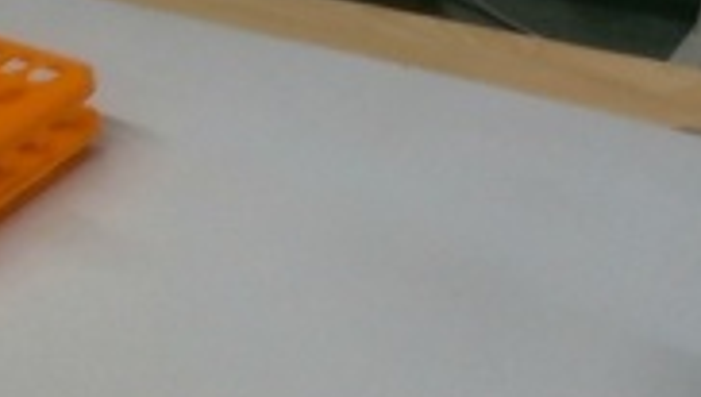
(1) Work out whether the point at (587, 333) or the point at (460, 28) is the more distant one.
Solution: The point at (460, 28).
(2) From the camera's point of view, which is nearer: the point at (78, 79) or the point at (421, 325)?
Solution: The point at (421, 325).
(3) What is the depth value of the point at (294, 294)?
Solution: About 0.332 m.
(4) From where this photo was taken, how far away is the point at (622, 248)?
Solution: About 0.348 m.
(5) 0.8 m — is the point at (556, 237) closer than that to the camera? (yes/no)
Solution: Yes.
